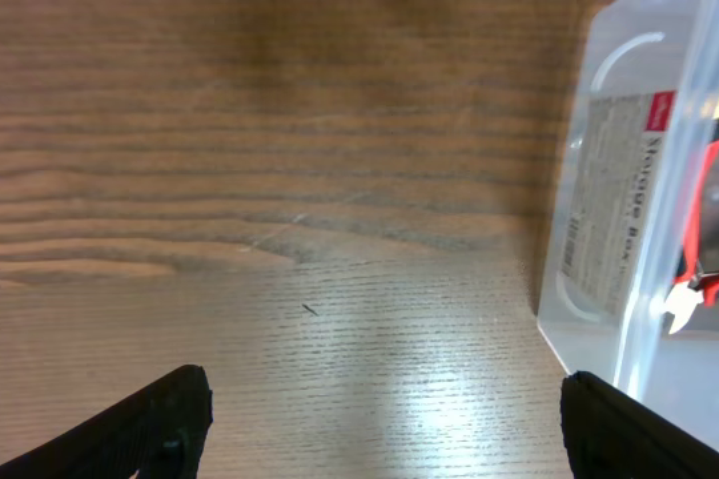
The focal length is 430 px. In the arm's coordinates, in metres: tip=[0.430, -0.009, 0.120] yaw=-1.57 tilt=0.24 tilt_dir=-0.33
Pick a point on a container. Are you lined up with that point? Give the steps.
Container: at (718, 377)
Where the gripper would land: (366, 248)
Error right in the picture: about 0.208 m
Error up in the picture: about -0.080 m
Picture right, in the arm's axes = (cos(yaw), sin(yaw)) = (cos(-1.57), sin(-1.57)) = (0.001, -1.000)
Picture up, in the arm's axes = (-sin(yaw), cos(yaw)) = (1.000, 0.001)
Move = error right * picture right + error up * picture up = 0.208 * (0.001, -1.000) + (-0.080) * (1.000, 0.001) = (-0.080, -0.208) m
Target = tip + move = (0.430, -0.009) + (-0.080, -0.208) = (0.350, -0.217) m
Length of the move = sqrt((-0.080)^2 + (-0.208)^2) = 0.223 m
Lined up (within 0.02 m)? 0.223 >= 0.02, so no
